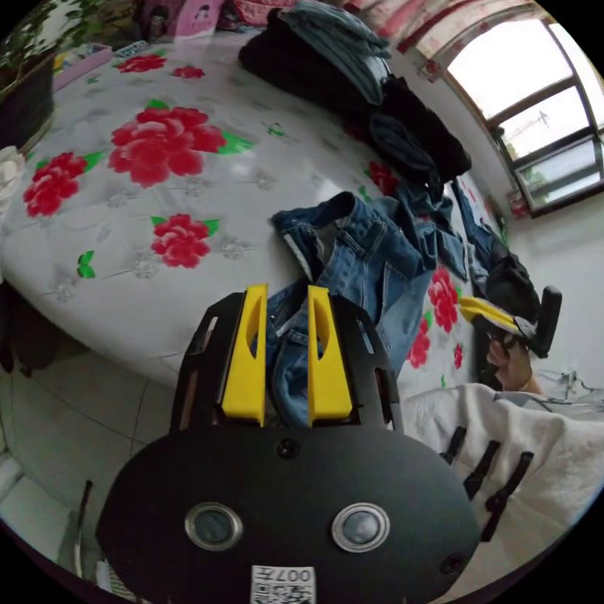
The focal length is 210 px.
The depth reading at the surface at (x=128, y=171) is 20.1cm.
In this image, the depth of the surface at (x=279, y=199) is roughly 31.8cm.
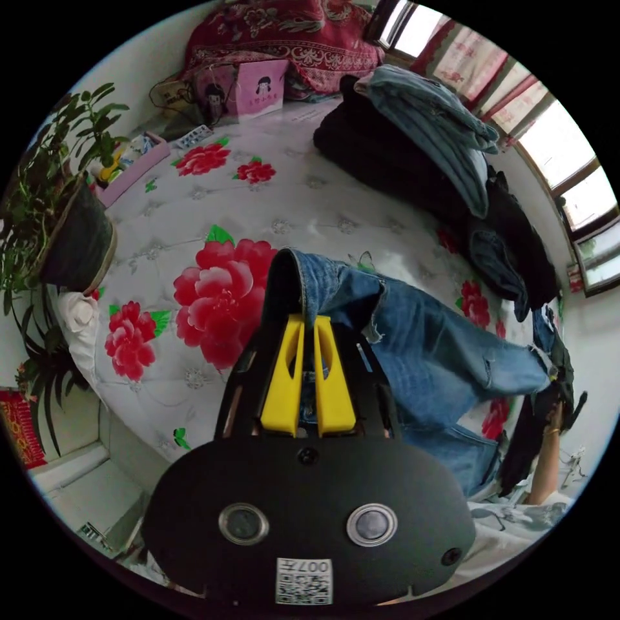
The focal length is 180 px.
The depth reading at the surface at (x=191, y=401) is 21.4cm.
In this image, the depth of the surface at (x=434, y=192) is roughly 28.6cm.
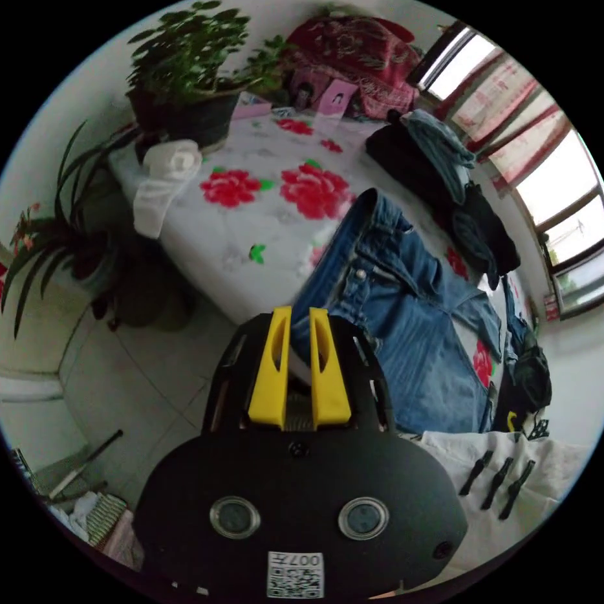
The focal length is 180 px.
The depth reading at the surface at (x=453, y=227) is 49.5cm.
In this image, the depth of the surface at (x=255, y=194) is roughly 33.5cm.
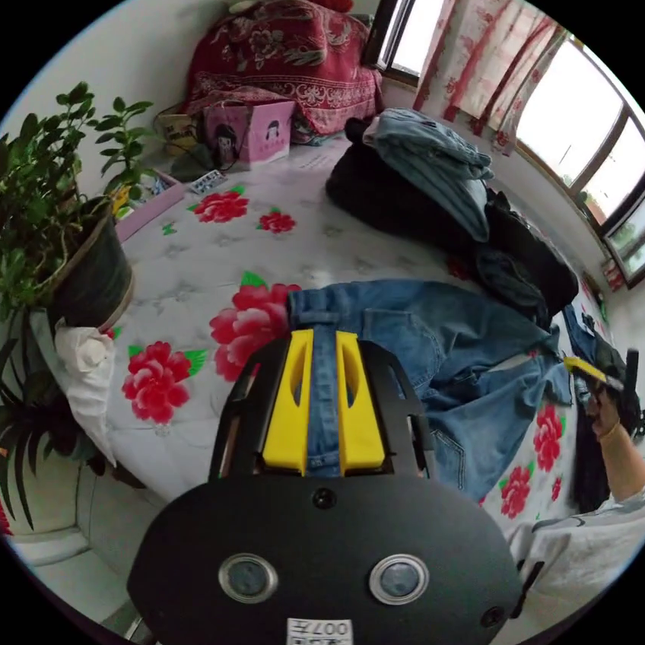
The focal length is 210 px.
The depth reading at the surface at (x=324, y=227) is 47.2cm.
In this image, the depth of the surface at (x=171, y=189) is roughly 40.6cm.
